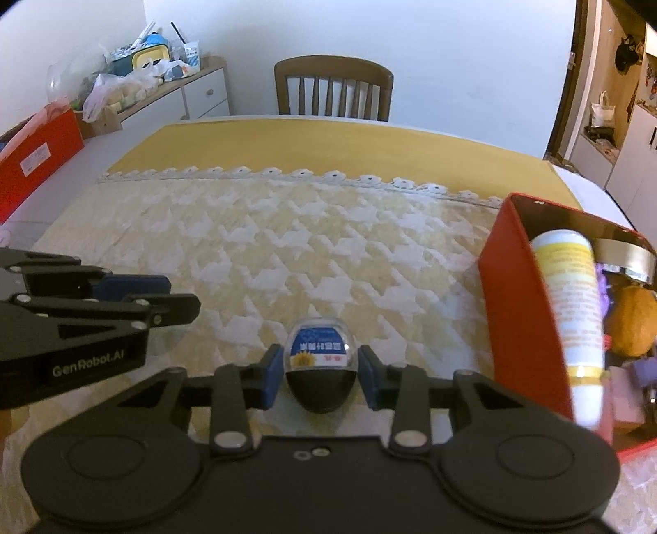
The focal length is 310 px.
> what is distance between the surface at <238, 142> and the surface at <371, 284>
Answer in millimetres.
Straight line: 293 mm.
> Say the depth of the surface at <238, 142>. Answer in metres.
Somewhere near 0.376 m.
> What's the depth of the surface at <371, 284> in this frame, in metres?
Roughly 0.210 m from the viewpoint.
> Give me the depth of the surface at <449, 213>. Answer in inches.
The depth is 10.4 in.
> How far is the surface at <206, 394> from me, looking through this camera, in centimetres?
It's roughly 8.3 cm from the lens.
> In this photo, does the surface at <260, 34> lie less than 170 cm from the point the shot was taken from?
yep
